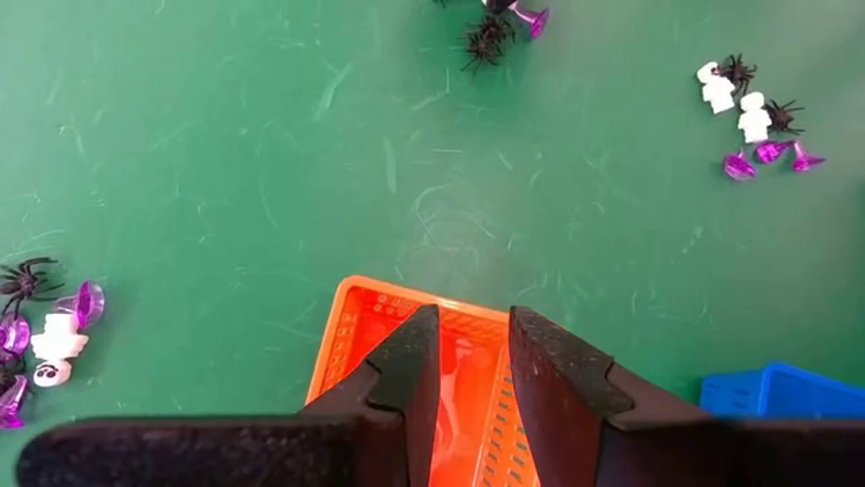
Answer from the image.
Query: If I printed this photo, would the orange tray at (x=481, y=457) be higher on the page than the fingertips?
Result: No.
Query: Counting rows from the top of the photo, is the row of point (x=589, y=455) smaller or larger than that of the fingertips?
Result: The row number is larger for point (x=589, y=455).
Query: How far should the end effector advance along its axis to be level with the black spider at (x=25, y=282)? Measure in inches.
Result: Roughly 4.2 inches ahead of the tips.
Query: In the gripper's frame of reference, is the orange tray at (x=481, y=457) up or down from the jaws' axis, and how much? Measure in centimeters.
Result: The TCP, moving up or down in the end effector's frame to center on the orange tray at (x=481, y=457), needs to go 14.2 centimeters down.
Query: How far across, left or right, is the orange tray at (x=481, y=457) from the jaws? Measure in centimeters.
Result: From here, 1.5 centimeters right.
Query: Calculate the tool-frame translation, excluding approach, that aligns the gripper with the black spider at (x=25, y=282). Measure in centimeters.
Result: Move the gripper 22.2 centimeters left and 3.7 centimeters down.
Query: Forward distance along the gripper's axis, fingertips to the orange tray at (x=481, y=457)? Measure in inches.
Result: The orange tray at (x=481, y=457): 3.8 inches.
